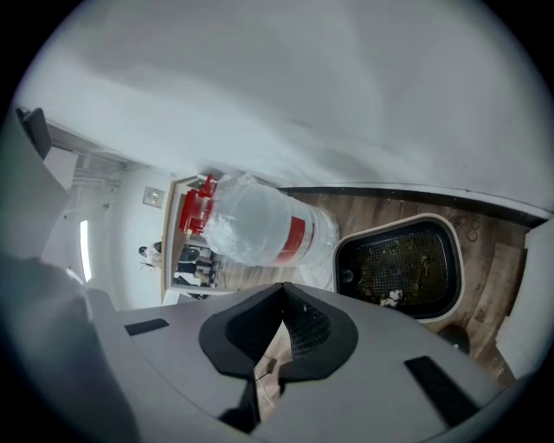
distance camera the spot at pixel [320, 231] about 47.8 cm
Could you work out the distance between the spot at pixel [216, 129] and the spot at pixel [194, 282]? about 376.3 cm
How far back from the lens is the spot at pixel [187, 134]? about 39.3 cm
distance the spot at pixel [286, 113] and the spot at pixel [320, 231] about 38.9 cm
